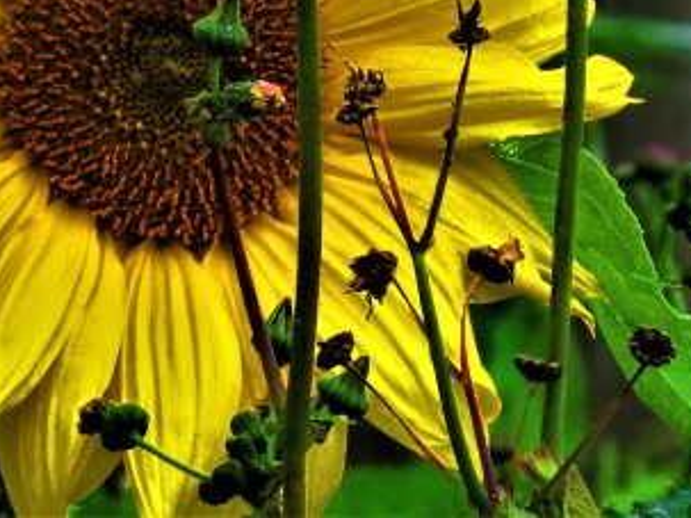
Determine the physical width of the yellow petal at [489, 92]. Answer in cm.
That'd be about 1.7 cm.
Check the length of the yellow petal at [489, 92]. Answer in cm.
close to 5.1 cm
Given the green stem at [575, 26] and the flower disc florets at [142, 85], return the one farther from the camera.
The farther one is the flower disc florets.
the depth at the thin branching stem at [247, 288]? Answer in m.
Roughly 0.574 m.
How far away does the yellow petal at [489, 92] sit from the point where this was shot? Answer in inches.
Roughly 24.9 in.
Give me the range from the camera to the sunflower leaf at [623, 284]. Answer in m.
It's 0.627 m away.
